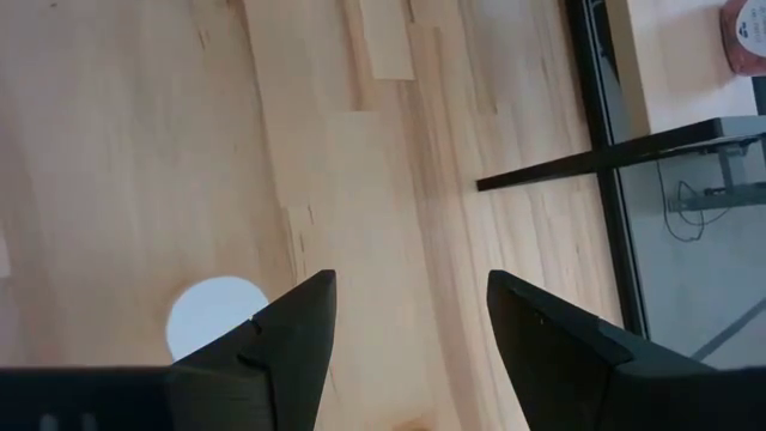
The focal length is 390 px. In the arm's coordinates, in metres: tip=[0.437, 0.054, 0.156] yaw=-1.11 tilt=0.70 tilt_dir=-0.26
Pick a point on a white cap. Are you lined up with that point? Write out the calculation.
White cap: pixel (216, 314)
Where the gripper would land if lowered vertically: (272, 278)
Offset right in the picture ≈ -0.041 m
Offset up in the picture ≈ -0.015 m
Picture right, in the arm's axes = (cos(yaw), sin(yaw)) = (cos(-1.11), sin(-1.11)) = (0.445, -0.896)
Picture up, in the arm's axes = (-sin(yaw), cos(yaw)) = (0.896, 0.445)
Move = offset right · picture right + offset up · picture up = -0.041 · (0.445, -0.896) + (-0.015) · (0.896, 0.445) = (-0.032, 0.030) m
New position = tip + move = (0.437, 0.054) + (-0.032, 0.030) = (0.405, 0.084) m
Length of the move = √((-0.032)² + 0.030²) = 0.044 m
Lined up (within 0.02 m)? 0.044 ≥ 0.02, so no
